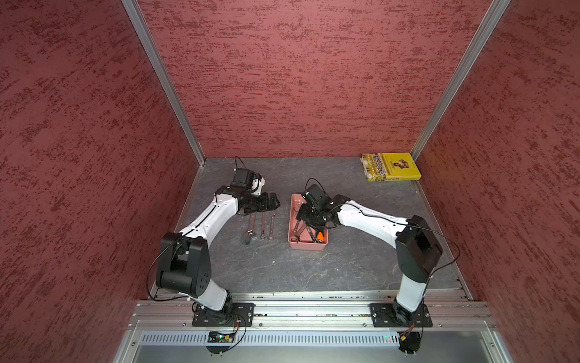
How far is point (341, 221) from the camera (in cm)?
62.6
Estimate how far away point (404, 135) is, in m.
1.150
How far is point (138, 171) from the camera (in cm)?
77.6
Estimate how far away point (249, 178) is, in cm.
73.3
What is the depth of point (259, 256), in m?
0.888
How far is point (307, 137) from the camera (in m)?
1.152
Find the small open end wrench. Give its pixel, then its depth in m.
(271, 237), 0.940 m
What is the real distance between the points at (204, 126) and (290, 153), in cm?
46.9
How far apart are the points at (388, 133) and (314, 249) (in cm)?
70.1
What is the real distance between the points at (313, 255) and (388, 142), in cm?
72.6
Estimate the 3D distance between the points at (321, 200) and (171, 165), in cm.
71.2
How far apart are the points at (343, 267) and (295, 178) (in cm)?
49.2
